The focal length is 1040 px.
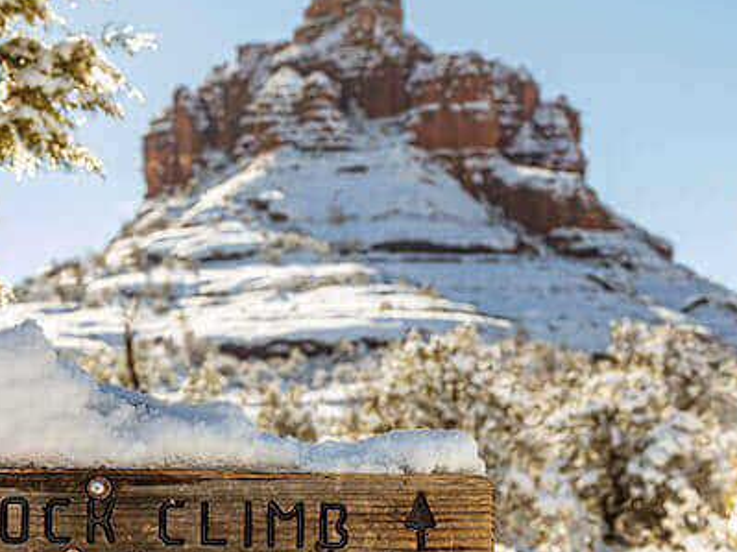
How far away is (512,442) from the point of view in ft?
85.6

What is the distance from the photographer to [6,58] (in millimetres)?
7372

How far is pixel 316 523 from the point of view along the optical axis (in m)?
2.15

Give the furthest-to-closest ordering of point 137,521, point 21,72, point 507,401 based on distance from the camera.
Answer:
point 507,401 > point 21,72 > point 137,521

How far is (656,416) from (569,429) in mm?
2287

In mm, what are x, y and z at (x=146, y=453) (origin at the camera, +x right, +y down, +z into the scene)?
(-464, 373, 2137)

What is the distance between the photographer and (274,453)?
2191 mm

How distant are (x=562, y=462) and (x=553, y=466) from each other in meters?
0.34

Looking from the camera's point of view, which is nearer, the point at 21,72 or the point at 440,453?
the point at 440,453

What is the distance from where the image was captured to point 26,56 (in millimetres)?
7404

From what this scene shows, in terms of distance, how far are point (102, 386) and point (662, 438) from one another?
83.2 ft

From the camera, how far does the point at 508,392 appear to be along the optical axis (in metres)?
26.5

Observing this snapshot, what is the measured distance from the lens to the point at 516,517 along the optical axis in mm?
26176

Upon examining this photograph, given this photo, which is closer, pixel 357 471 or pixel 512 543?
pixel 357 471

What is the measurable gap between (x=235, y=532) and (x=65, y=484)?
1.20 ft

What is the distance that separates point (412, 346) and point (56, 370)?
24.0 m

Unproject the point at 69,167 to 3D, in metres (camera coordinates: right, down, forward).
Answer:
(-2.22, -0.80, 7.71)

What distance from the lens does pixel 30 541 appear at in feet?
6.78

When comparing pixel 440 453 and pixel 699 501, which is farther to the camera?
pixel 699 501

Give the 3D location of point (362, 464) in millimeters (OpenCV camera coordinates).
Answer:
(-12, 406, 2198)

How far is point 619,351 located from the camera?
34084mm

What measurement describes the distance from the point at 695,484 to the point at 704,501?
1.93m

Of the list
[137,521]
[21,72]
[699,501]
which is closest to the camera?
[137,521]
